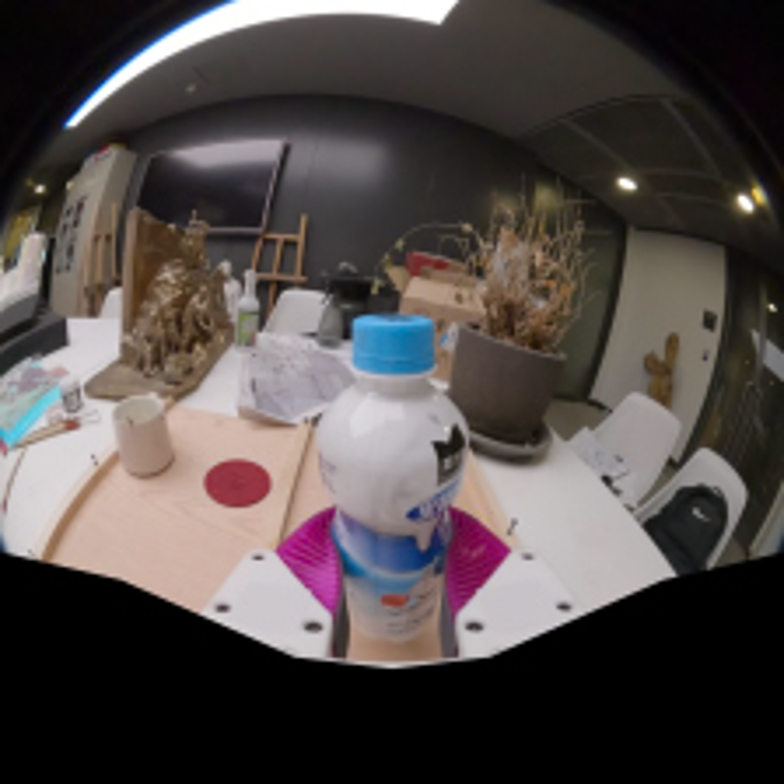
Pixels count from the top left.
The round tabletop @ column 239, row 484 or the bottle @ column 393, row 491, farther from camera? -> round tabletop
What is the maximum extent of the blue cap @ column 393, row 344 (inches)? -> 0.9
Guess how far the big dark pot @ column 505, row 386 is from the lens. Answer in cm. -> 49.6
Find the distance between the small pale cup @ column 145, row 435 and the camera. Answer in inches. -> 10.6
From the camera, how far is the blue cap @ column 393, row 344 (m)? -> 0.089
